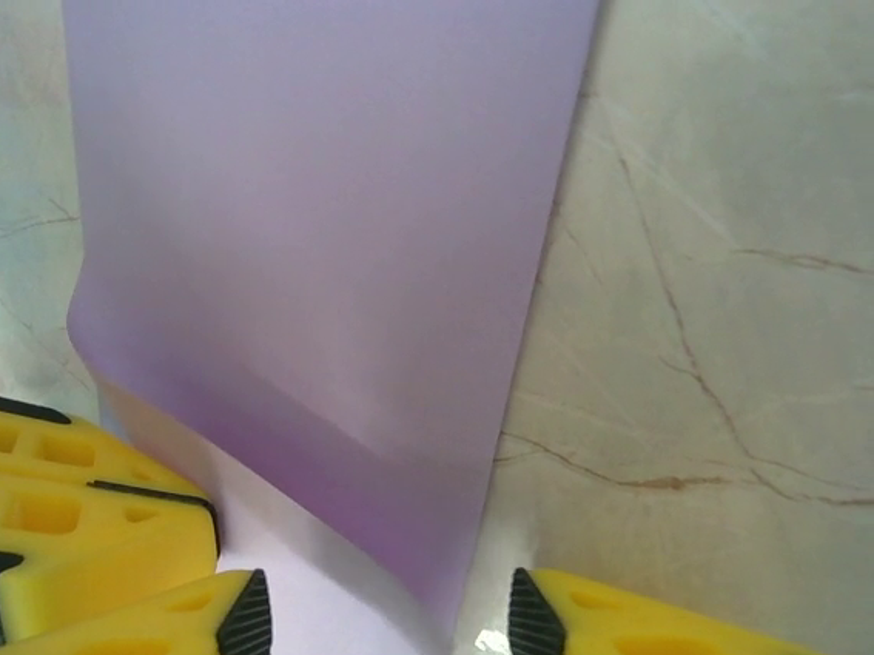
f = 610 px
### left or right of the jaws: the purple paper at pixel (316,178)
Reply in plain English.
The purple paper lies to the gripper's left.

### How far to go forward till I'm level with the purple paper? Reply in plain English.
Along the gripper's pointing direction, the purple paper lies ahead of the fingertips by 29 mm.

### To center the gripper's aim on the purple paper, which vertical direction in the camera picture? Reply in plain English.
In the wrist camera frame, the gripper points at the purple paper by going up.

